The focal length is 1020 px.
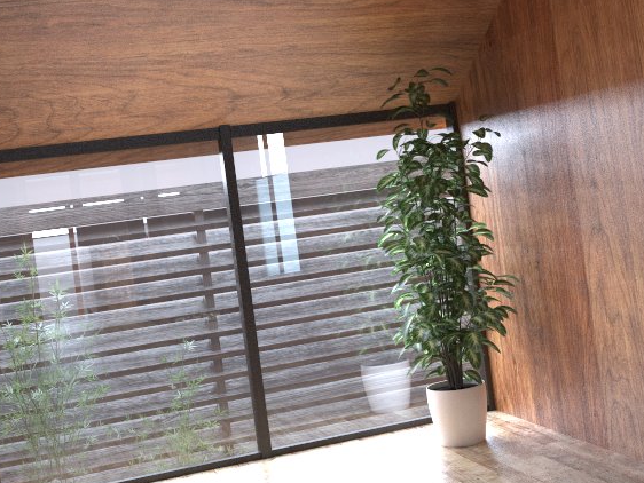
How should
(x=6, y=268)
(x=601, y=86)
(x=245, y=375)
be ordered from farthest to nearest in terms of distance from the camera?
(x=245, y=375) → (x=6, y=268) → (x=601, y=86)

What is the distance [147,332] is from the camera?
465cm

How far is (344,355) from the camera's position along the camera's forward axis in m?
4.92

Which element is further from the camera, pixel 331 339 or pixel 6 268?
pixel 331 339

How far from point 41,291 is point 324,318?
131 cm

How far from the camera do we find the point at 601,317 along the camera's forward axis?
4042 millimetres

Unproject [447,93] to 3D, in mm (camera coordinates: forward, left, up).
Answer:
(4974, -620, 733)

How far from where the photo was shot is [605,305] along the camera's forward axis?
400cm

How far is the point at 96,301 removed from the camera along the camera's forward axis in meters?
4.59

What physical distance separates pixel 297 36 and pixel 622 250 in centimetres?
161

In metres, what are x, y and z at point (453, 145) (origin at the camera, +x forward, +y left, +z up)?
(4.52, -0.59, 0.43)

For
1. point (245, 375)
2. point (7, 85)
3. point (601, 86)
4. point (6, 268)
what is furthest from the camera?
point (245, 375)

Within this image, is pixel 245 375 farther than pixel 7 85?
Yes

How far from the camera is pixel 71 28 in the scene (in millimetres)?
3908

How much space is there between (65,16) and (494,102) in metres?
1.95

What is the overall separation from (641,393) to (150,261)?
7.21ft

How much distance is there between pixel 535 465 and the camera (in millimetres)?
4069

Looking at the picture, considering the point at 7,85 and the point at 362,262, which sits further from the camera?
the point at 362,262

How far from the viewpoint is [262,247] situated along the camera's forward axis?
4804 millimetres

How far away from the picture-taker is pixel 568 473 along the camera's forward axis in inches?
154

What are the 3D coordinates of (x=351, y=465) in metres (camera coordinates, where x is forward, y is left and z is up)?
(4.45, -0.13, -0.97)

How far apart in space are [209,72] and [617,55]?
171 cm

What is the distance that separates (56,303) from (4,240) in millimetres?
358
